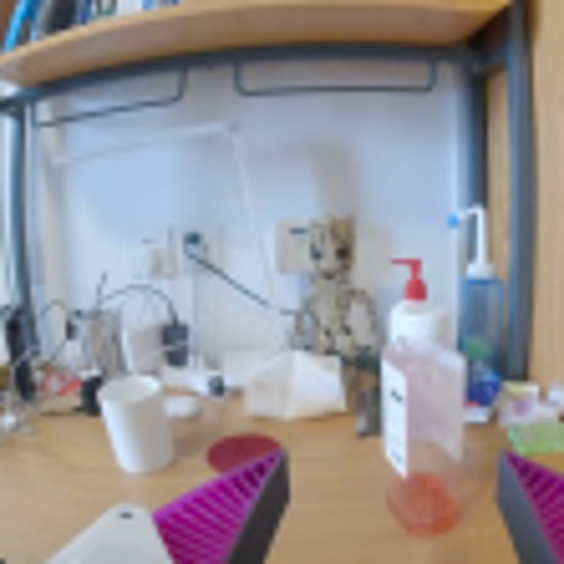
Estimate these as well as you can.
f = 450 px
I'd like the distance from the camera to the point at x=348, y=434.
50.8cm

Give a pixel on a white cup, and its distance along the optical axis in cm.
x=139, y=424, 43.5cm

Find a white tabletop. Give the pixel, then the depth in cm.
This image doesn't seem to have a white tabletop in it.

